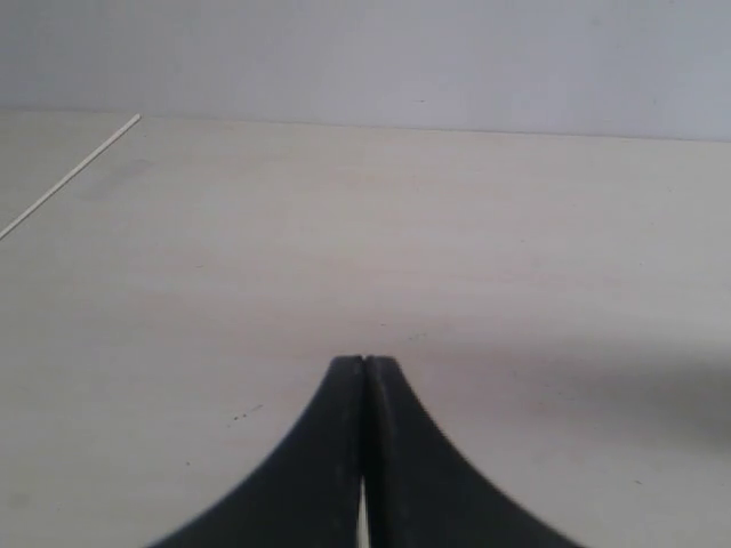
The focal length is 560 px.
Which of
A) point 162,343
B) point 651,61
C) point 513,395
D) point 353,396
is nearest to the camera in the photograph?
point 353,396

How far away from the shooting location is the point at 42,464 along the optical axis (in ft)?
0.992

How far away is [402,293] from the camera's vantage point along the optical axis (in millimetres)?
416

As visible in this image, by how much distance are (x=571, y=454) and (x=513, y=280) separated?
0.498 feet

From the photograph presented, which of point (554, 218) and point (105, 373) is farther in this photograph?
point (554, 218)

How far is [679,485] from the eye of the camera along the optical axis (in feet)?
0.950

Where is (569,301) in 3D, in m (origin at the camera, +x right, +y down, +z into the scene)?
(0.149, 0.039, 0.409)

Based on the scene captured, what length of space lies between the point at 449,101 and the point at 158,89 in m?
0.344

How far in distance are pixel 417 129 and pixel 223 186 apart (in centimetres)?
24.5

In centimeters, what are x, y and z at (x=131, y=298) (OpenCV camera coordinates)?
(-17.0, 3.7, 41.4)

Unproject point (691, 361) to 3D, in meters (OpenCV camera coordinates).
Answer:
(0.209, 0.072, 0.361)

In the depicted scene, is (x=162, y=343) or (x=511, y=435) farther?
(x=162, y=343)

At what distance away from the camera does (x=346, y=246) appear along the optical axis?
1.541 ft

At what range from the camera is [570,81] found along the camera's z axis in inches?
24.18

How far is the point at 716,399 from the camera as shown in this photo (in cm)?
33.6

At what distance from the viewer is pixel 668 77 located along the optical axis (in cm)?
59.9

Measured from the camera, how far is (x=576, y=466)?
29.9 cm

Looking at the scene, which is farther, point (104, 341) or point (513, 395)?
point (104, 341)

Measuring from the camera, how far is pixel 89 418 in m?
0.327

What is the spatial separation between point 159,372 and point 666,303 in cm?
35.2

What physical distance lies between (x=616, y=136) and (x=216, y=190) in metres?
0.448

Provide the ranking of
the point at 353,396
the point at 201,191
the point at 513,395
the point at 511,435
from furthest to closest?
1. the point at 201,191
2. the point at 513,395
3. the point at 511,435
4. the point at 353,396

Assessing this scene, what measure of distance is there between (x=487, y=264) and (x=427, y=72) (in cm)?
27.5
